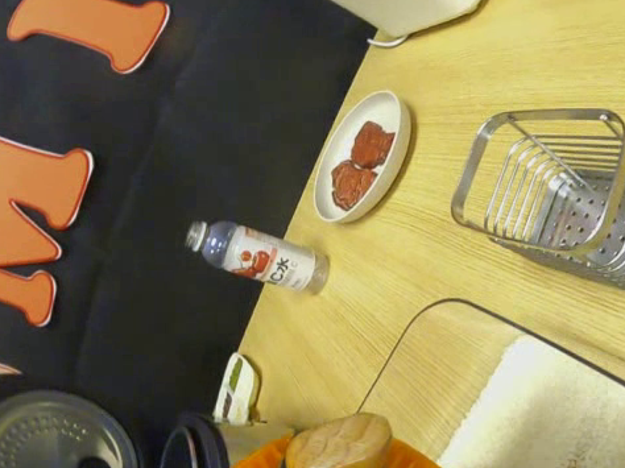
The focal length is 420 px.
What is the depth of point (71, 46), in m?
0.54
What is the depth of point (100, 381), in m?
0.74
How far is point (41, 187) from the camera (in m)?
0.59
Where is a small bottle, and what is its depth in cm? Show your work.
Position in the image: (249, 253)
Endpoints: (189, 232), (324, 280)
Size in the image = sqrt((324 - 189)^2 + (280 - 232)^2) = 143 px
Physical size: about 18.9 cm
Depth = focal length * physical size / size in the image = 420 * 18.9 / 143 = 55.5 cm
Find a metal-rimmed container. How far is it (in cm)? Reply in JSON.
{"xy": [578, 203], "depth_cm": 24.9}
